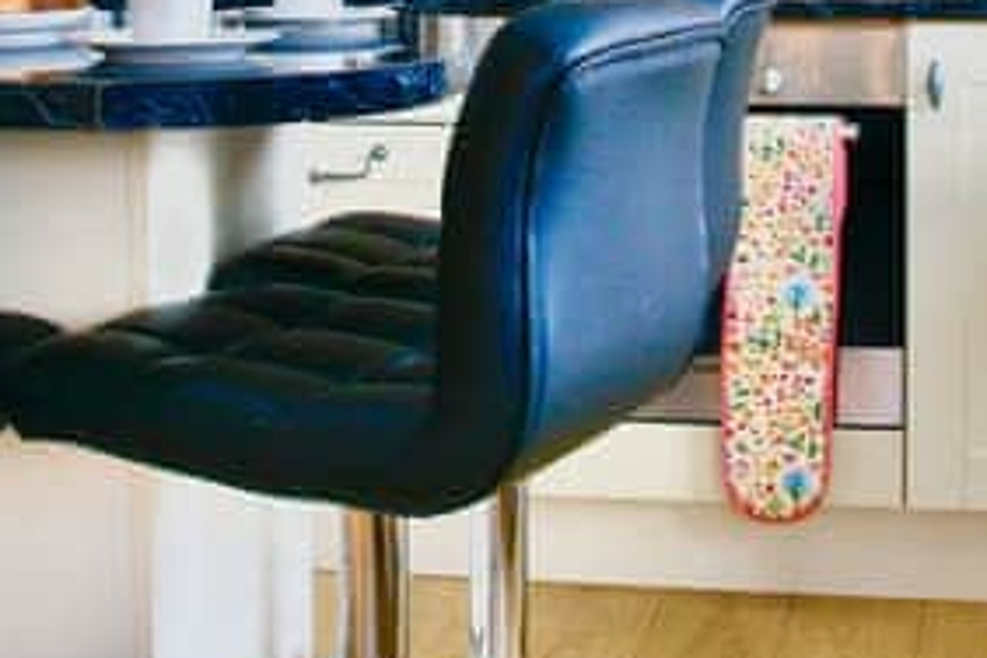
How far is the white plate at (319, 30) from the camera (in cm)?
256.8
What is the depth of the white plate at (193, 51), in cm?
248.2
